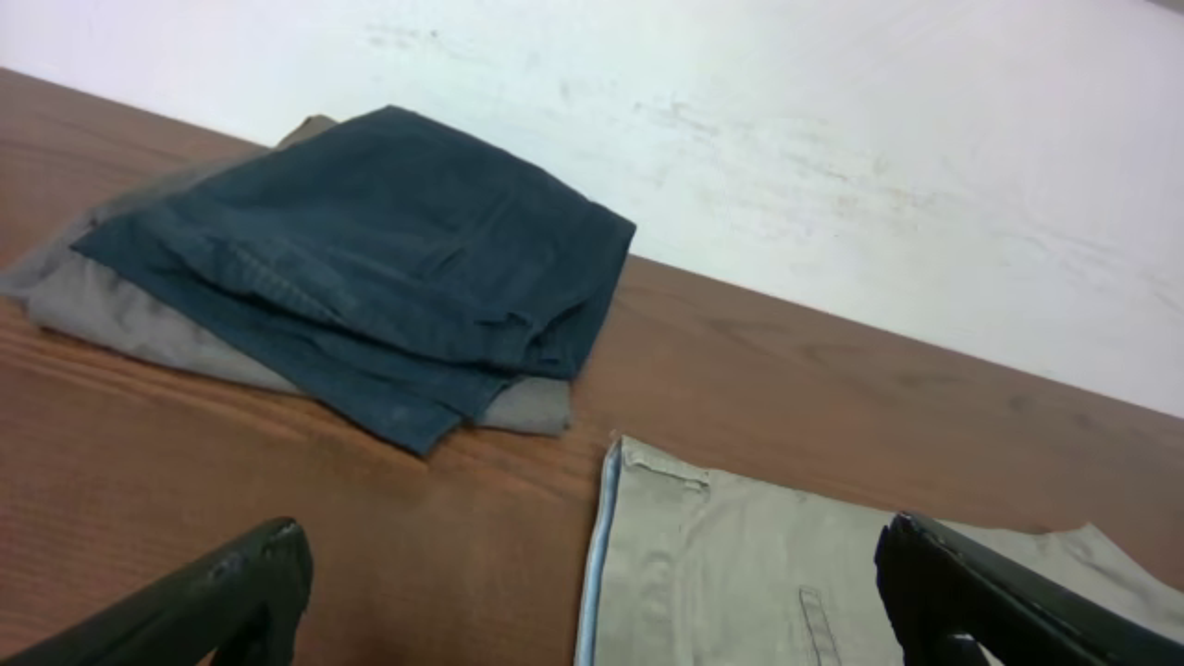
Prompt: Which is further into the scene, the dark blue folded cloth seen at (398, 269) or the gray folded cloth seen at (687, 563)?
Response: dark blue folded cloth

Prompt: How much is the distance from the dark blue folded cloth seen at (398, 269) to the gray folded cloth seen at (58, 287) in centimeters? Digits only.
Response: 17.2

